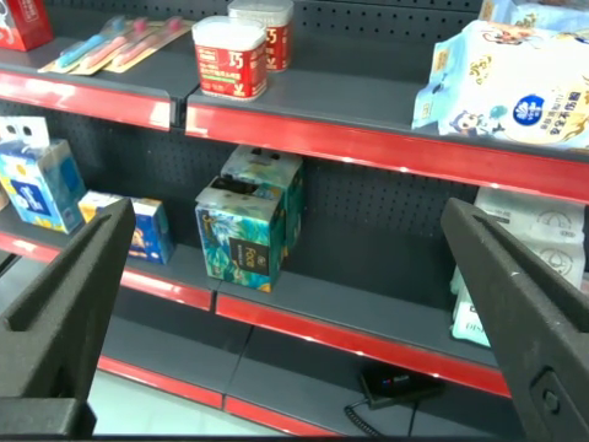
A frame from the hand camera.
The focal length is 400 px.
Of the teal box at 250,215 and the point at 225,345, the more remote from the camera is the point at 225,345.
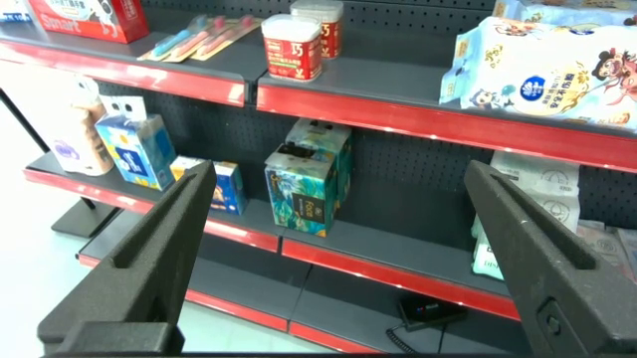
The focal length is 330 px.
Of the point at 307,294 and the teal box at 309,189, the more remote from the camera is the point at 307,294.
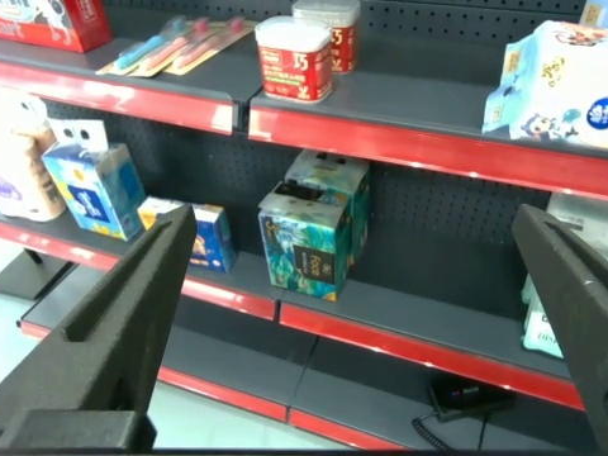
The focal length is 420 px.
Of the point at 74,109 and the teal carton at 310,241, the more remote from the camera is the point at 74,109.
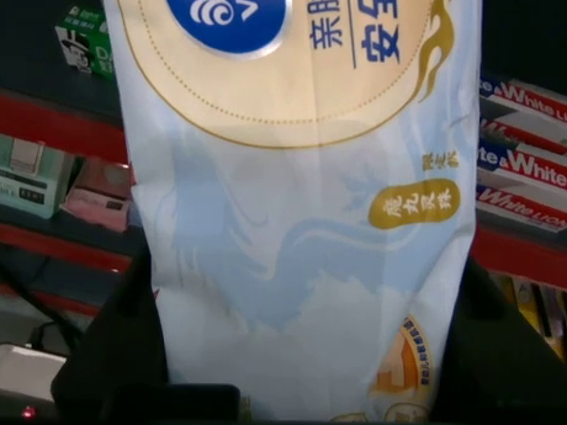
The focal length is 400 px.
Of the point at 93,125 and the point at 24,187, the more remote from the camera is the point at 24,187.
